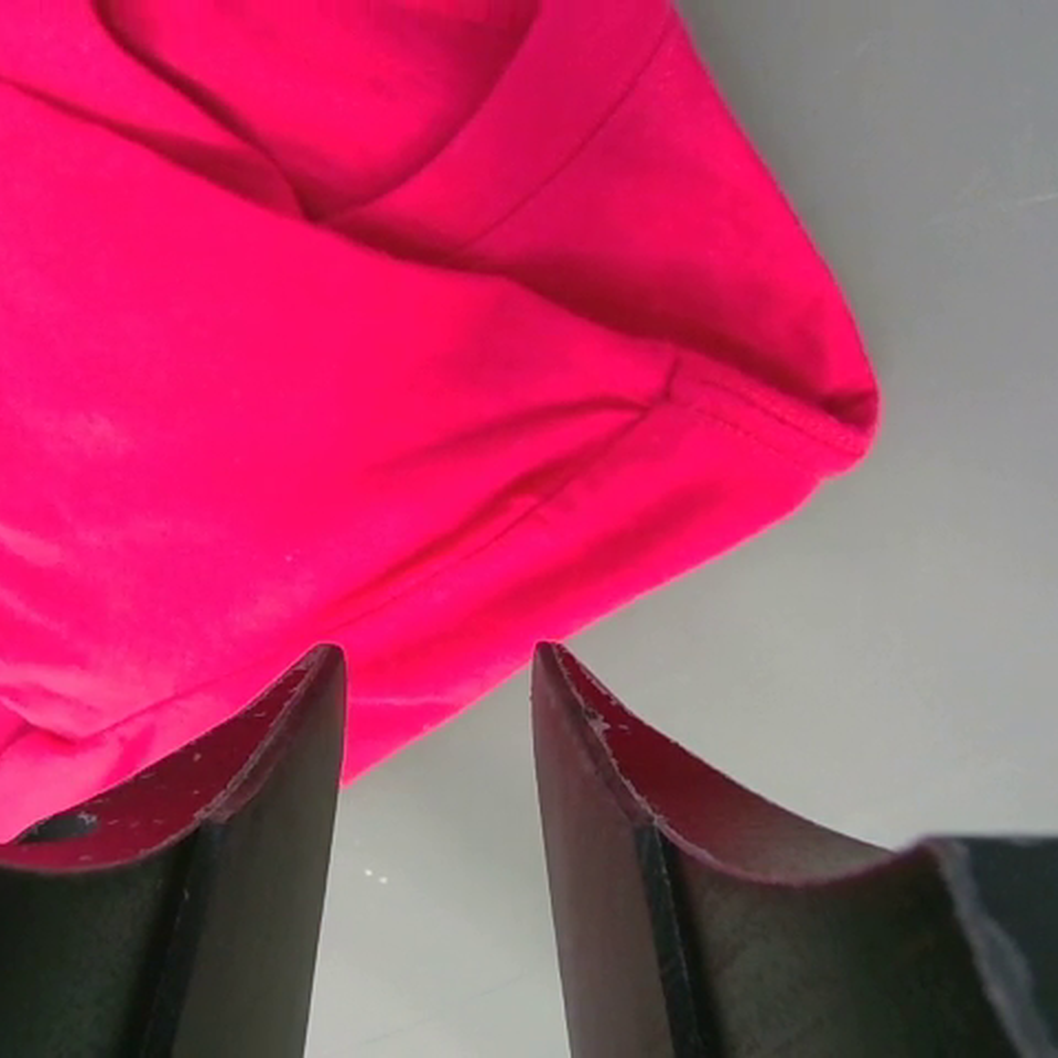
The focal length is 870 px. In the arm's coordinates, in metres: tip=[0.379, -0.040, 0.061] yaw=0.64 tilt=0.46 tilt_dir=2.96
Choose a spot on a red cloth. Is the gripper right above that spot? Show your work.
Red cloth: pixel (206, 340)
Spot straight below the gripper: (498, 543)
Gap right in the picture ~ -0.064 m
Gap up in the picture ~ 0.036 m
Picture right, in the arm's axes = (cos(yaw), sin(yaw)) = (cos(0.64), sin(0.64)) = (0.802, 0.597)
Picture up, in the arm's axes = (-sin(yaw), cos(yaw)) = (-0.597, 0.802)
Move = gap right * picture right + gap up * picture up = -0.064 * (0.802, 0.597) + 0.036 * (-0.597, 0.802) = (-0.073, -0.009) m
Goal = tip + move = (0.379, -0.040) + (-0.073, -0.009) = (0.306, -0.049) m
Length of the move = sqrt((-0.073)**2 + (-0.009)**2) = 0.074 m
Lined up (within 0.02 m)? 0.074 >= 0.02, so no
